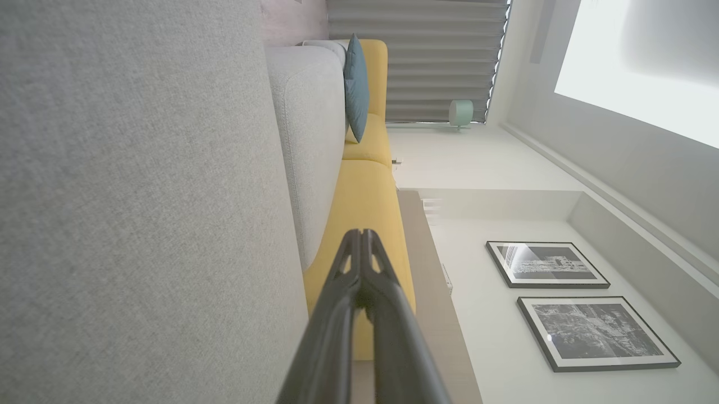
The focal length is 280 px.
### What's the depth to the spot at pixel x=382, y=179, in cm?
Roughly 152.9 cm from the viewpoint.

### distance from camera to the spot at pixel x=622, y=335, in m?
It's 1.310 m away.

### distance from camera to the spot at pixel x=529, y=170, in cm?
Maybe 243.0 cm.

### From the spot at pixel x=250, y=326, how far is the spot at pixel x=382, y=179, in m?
About 1.304 m.

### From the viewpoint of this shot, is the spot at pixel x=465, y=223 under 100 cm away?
No

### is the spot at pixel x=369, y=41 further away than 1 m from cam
Yes

